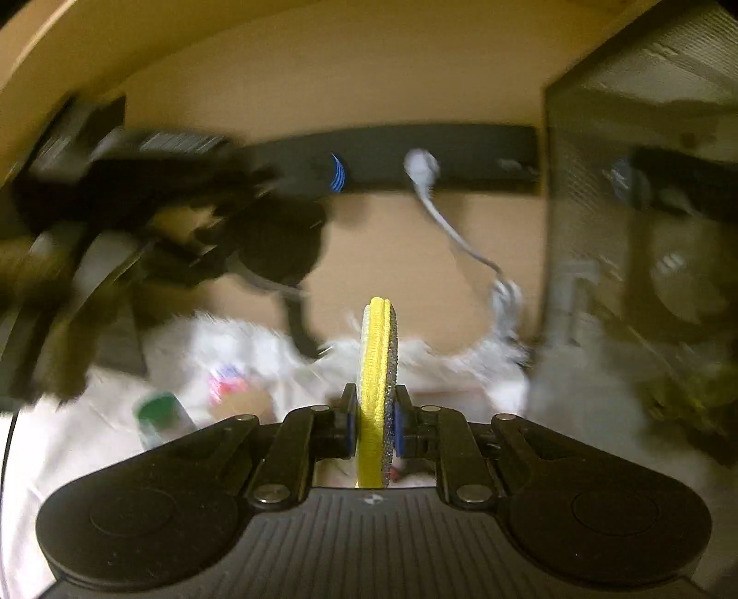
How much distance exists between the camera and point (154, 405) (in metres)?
0.363

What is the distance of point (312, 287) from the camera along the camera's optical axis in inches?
19.01

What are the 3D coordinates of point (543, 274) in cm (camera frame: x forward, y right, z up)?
(41.7, 22.6, 5.4)

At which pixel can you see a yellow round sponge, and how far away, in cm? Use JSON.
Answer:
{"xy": [376, 368], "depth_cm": 11.4}

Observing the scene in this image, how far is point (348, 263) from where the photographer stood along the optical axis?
18.32 inches

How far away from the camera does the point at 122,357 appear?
0.416 metres

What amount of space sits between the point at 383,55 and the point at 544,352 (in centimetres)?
43.2

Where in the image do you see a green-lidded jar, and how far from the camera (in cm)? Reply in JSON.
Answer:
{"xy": [159, 412], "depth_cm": 35.2}

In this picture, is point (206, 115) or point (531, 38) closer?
point (531, 38)

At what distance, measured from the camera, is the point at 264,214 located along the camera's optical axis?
173 millimetres

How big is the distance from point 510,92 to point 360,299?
0.352m

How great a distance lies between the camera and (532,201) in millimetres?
399

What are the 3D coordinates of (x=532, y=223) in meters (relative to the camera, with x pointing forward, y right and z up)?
(0.408, 0.209, 0.121)

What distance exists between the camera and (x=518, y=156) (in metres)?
0.369

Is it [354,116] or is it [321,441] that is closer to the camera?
[321,441]

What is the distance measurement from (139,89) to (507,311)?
700mm

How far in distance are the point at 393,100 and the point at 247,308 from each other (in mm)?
361

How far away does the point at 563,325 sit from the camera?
1.114ft

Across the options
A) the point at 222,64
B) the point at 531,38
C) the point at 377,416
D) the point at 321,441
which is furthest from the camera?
the point at 222,64
